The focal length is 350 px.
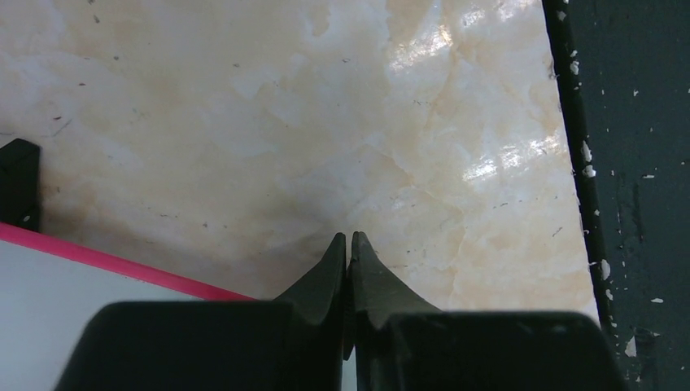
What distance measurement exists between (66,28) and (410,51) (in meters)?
0.12

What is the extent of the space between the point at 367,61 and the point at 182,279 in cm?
11.1

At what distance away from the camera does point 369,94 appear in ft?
0.43

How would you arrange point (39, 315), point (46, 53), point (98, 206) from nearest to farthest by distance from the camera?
point (46, 53)
point (98, 206)
point (39, 315)

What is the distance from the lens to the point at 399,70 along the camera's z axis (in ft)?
0.42

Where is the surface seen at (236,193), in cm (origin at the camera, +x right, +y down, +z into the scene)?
(-4.9, -0.1, 15.1)

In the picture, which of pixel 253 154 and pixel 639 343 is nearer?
pixel 253 154

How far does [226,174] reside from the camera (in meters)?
0.15

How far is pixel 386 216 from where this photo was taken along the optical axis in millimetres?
157

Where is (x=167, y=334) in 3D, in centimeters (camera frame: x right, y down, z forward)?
(-1.7, 1.3, 3.2)

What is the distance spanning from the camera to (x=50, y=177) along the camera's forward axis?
0.14 m

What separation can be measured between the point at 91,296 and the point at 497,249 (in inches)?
7.89

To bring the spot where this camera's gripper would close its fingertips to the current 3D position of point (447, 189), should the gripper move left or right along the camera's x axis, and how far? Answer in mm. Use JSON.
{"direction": "right", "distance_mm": 42}

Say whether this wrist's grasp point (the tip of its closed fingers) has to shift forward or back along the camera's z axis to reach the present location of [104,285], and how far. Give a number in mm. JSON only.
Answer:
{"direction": "forward", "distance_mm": 21}

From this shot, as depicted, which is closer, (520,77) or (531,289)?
(520,77)

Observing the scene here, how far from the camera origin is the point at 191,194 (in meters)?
0.15

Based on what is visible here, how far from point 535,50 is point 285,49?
91 mm

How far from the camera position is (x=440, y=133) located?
0.459ft

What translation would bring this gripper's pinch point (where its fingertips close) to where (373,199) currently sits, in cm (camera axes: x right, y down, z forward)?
(1.0, -1.7, 0.4)

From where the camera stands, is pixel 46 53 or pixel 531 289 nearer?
pixel 46 53

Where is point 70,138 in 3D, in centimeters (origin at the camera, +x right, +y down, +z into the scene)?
(-11.1, -2.3, 13.8)

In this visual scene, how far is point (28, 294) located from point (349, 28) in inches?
7.82

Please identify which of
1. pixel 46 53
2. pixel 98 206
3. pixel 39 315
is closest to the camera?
pixel 46 53

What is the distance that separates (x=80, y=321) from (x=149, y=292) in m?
0.05

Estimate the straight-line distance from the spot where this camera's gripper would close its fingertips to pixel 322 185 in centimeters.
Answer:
2.7

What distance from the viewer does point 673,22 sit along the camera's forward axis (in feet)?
0.40

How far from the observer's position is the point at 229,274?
170 mm
